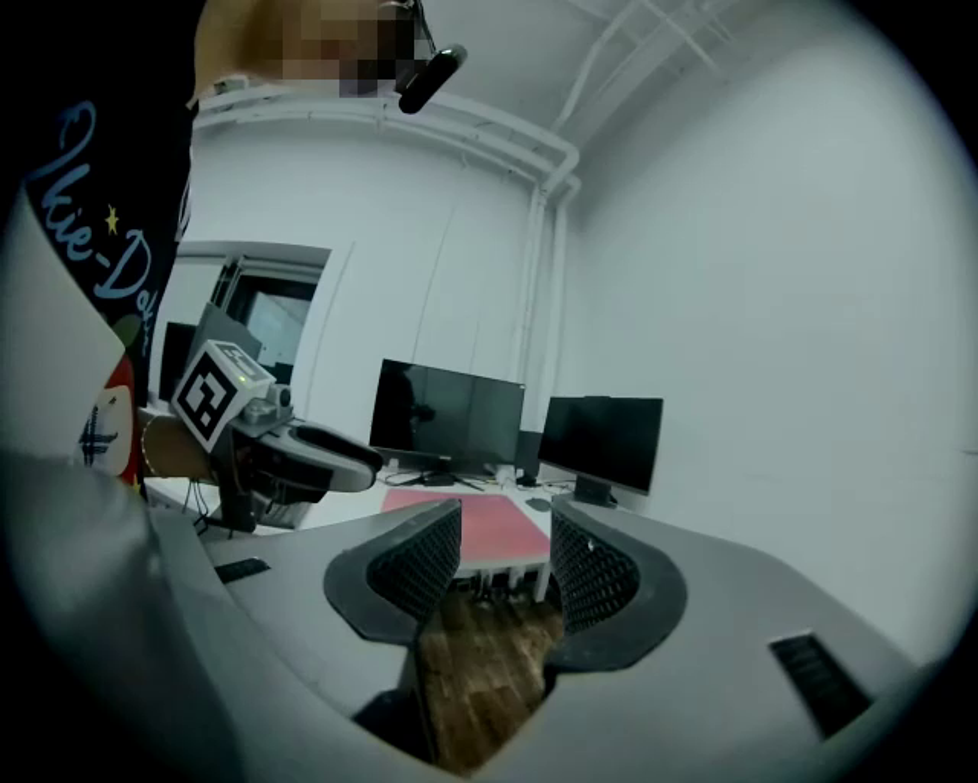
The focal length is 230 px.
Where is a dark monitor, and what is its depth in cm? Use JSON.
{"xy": [430, 412], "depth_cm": 90.9}
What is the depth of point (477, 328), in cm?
124.8
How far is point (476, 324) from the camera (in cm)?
124.5
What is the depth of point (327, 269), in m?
0.96
